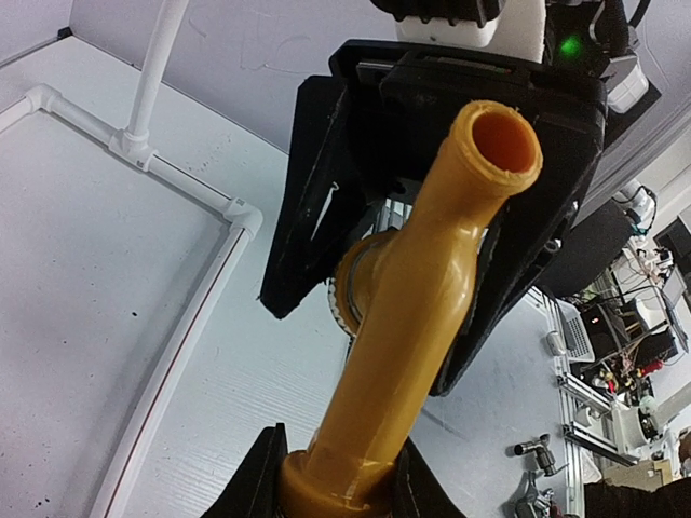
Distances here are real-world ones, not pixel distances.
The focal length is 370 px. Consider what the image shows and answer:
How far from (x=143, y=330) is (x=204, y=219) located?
17.4 cm

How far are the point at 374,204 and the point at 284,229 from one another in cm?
5.3

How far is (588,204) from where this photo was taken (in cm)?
58.4

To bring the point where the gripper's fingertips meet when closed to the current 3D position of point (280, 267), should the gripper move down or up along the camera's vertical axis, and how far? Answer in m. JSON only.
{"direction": "up", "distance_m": 0.047}

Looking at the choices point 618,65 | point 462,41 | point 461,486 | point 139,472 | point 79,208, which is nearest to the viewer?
point 462,41

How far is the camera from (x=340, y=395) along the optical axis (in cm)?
7.3

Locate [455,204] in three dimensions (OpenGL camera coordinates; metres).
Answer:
(0.023, 0.009, -0.069)

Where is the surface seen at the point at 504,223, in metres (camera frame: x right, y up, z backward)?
(0.042, 0.007, -0.085)

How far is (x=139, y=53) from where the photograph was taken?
1.810 feet

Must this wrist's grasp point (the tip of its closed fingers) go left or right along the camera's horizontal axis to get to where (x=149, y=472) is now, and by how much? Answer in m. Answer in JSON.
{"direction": "left", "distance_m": 0.168}

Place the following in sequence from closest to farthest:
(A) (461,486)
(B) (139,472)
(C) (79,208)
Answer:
(B) (139,472), (C) (79,208), (A) (461,486)

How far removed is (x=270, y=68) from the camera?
0.557m

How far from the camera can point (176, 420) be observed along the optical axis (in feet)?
0.998

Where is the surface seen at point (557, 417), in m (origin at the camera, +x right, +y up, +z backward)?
(0.457, -0.340, -0.614)

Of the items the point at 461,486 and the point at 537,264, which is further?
the point at 461,486

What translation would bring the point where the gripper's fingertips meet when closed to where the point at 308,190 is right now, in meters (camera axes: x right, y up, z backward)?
(-0.009, 0.071, -0.017)

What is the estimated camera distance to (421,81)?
4.09 inches

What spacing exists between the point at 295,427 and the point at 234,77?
55.1 centimetres

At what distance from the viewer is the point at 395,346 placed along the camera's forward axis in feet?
0.229

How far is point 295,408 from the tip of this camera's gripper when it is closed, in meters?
0.313

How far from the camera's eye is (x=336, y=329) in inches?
18.62

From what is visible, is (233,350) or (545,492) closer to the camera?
(233,350)

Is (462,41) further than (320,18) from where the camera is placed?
No

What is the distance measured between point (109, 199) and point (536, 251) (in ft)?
1.498

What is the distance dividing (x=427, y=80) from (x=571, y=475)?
781mm

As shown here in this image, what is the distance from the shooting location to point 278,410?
1.201 feet

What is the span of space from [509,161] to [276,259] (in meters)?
0.070
